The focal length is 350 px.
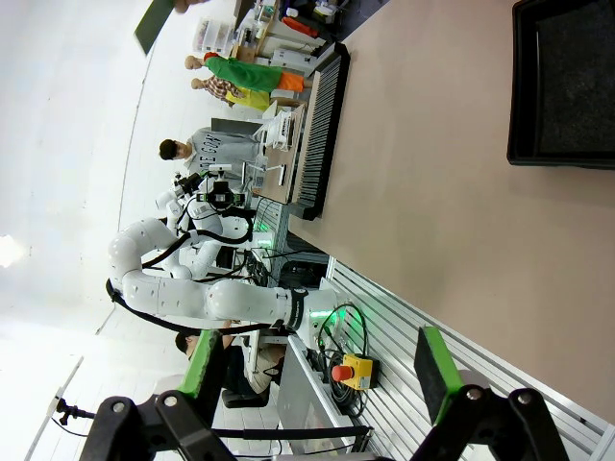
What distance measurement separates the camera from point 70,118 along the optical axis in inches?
163.44

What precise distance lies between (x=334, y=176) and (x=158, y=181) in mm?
4799

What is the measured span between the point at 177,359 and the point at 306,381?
3.72 metres

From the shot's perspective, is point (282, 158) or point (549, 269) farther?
point (282, 158)

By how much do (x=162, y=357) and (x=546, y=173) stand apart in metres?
4.69

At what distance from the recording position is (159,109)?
466.2 cm

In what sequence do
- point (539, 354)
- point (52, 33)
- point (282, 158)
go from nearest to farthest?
point (539, 354), point (282, 158), point (52, 33)

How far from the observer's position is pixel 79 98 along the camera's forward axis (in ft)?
13.52

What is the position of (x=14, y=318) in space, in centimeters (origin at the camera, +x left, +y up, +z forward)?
(431.4, -117.2, 362.8)

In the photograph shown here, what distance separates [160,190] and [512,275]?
5347 mm

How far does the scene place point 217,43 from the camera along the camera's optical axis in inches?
182.00

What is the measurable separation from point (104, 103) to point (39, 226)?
219.9 cm

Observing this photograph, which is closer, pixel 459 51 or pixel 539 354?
pixel 539 354

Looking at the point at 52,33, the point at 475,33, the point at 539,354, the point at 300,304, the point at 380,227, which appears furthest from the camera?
the point at 52,33

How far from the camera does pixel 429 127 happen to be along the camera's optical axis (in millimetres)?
475

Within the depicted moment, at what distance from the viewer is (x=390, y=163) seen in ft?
1.89

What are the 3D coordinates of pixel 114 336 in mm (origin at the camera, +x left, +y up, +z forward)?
(2756, -1394, 4231)

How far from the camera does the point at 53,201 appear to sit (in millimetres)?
4328

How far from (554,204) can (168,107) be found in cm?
540.4

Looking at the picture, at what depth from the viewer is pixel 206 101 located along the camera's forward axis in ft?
16.03

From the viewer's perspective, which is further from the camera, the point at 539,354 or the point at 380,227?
the point at 380,227

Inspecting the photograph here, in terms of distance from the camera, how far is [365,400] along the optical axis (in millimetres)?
805

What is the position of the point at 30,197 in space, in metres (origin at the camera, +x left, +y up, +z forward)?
(4.401, 0.651, 4.153)
